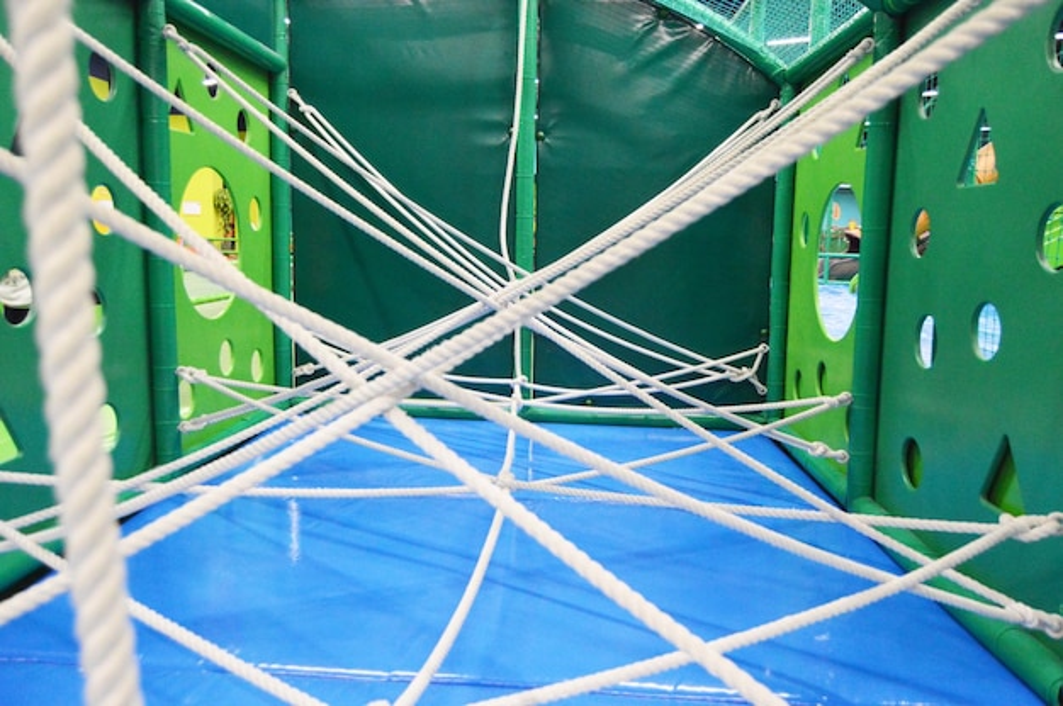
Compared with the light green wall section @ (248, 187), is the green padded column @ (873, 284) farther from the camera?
no

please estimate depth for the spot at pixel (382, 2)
approx. 3.64 m

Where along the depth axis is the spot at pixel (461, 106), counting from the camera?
approx. 3.66 m

